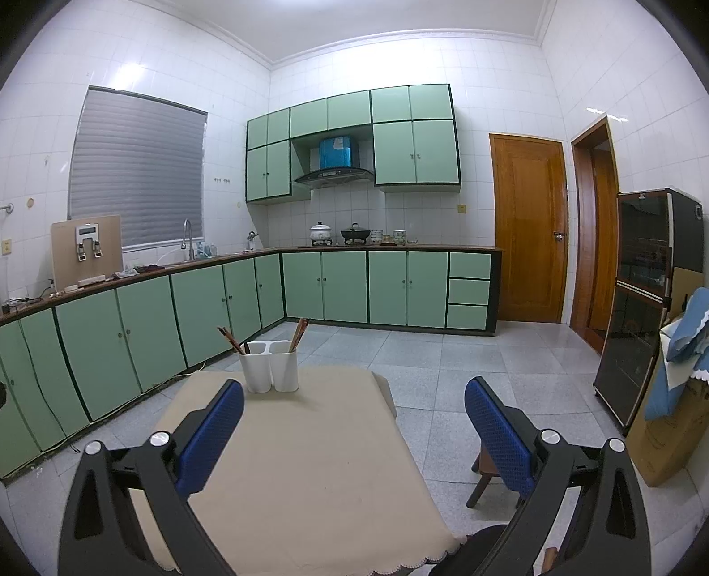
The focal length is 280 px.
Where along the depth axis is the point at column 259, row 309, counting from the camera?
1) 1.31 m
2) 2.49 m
2
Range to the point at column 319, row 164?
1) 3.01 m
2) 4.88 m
1
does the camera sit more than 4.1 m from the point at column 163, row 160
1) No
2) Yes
1
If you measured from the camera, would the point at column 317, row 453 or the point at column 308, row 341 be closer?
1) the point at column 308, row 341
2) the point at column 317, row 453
2
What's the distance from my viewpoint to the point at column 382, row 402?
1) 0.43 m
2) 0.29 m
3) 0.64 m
3
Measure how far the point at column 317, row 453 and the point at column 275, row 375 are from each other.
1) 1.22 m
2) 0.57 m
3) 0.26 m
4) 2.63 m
3
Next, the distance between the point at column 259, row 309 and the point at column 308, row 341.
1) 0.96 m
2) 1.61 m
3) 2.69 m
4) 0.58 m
4
